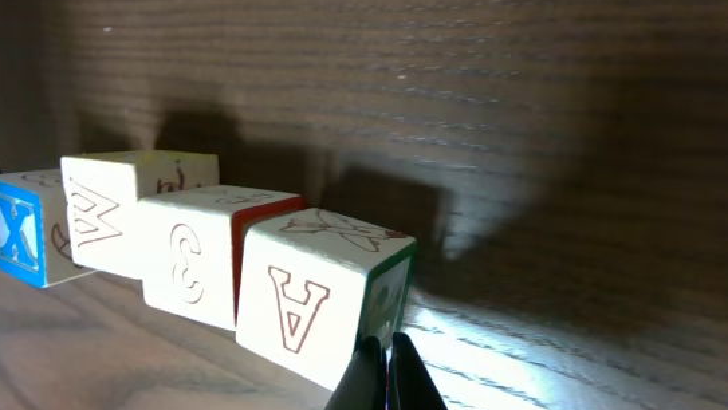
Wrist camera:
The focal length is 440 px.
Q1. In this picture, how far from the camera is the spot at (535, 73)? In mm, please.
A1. 92 millimetres

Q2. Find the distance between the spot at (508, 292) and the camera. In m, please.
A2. 0.102 metres

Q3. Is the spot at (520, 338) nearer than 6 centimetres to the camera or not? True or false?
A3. false

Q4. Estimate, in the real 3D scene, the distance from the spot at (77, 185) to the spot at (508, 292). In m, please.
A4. 0.115 metres

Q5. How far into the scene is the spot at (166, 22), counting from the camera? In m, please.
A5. 0.135 metres

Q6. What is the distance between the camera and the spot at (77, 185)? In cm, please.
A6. 11.8 centimetres

